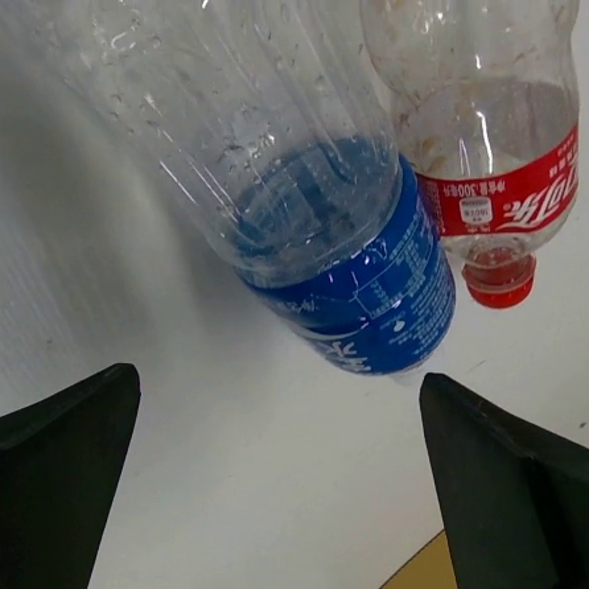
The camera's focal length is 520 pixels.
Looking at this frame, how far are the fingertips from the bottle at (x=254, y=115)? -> Approximately 0.090 m
